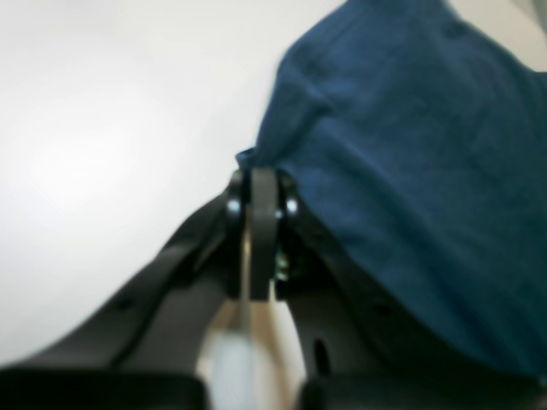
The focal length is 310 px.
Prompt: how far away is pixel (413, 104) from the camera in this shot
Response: Roughly 9.5 inches from the viewpoint.

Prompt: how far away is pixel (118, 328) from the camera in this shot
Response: Roughly 2.1 inches from the viewpoint.

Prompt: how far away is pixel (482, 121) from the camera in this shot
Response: Roughly 10.7 inches from the viewpoint.

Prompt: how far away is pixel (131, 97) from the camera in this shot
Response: Roughly 5.5 inches from the viewpoint.

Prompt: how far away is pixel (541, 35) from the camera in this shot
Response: Roughly 15.3 inches from the viewpoint.

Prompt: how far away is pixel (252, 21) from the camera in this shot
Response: Roughly 7.4 inches from the viewpoint.

